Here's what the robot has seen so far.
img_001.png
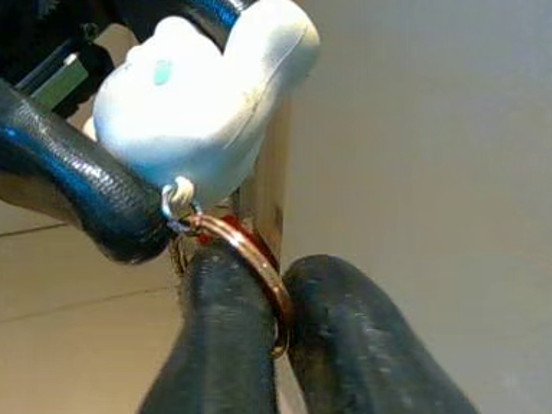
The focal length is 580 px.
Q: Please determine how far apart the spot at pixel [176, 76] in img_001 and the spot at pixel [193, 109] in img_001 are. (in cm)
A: about 0.8 cm
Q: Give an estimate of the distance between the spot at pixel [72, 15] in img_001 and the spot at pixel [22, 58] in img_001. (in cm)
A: about 1.7 cm
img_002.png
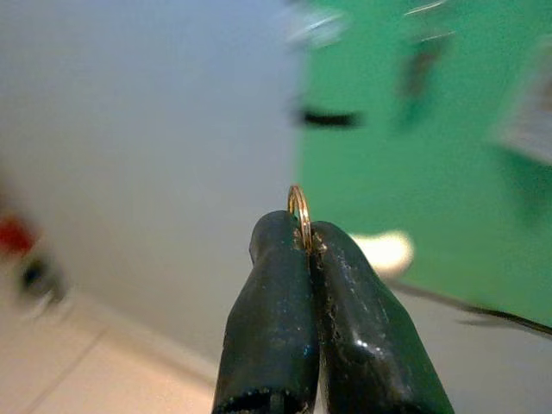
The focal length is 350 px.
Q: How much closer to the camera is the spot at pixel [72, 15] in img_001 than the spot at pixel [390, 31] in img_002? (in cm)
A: 14.4 cm
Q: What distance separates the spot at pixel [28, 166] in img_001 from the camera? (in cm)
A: about 9.4 cm
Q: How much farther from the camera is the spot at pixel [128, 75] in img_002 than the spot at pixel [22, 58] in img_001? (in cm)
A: 29.8 cm
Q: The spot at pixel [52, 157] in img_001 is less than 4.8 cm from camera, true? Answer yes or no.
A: no
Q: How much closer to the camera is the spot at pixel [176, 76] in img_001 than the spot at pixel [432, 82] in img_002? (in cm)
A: 20.5 cm
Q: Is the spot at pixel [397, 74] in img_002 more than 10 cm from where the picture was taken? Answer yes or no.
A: yes
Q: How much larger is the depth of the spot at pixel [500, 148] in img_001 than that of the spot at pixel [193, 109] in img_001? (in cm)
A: about 41.4 cm
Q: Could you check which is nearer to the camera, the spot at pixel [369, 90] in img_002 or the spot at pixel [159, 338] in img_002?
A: the spot at pixel [369, 90] in img_002
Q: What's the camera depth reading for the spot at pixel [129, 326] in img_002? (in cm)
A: about 90.1 cm
